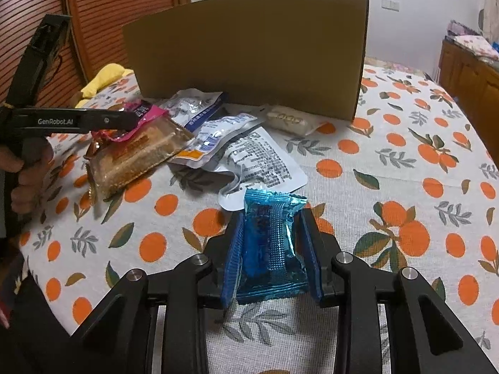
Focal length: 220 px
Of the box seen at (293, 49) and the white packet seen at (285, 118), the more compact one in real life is the white packet.
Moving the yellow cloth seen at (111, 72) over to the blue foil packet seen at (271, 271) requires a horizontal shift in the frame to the right.
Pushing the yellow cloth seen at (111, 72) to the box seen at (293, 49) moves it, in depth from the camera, closer
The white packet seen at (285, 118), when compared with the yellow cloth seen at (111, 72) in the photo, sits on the right.
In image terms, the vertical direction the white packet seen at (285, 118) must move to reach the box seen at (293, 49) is up.
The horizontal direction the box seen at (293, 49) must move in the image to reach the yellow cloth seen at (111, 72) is left.
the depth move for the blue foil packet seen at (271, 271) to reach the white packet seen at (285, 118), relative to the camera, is farther
